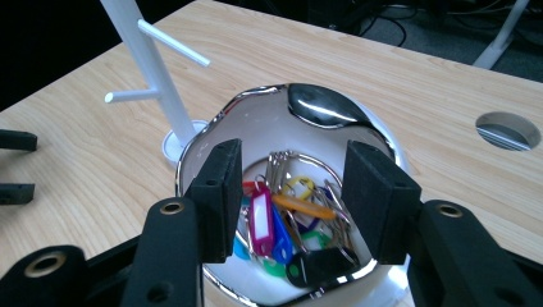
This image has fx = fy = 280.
Input: What's the depth to the black fob at column 316, row 265? Use centimeters. A rough figure will do. Tell me briefly.
Output: Close to 17 cm.
Input: i need the depth for point column 95, row 151
Use centimeters. A rough figure will do. Tell me briefly.
Output: About 32 cm from the camera.
Input: For this photo, is the pink tag at column 260, row 221 or point column 496, row 101 closer to the camera? Tell me briefly.
Output: That would be the pink tag at column 260, row 221.
Input: how far away is the pink tag at column 260, row 221 from the black fob at column 316, row 265
Use centimeters. A rough figure will do. Tell me briefly.
Output: Around 4 cm, point to point.
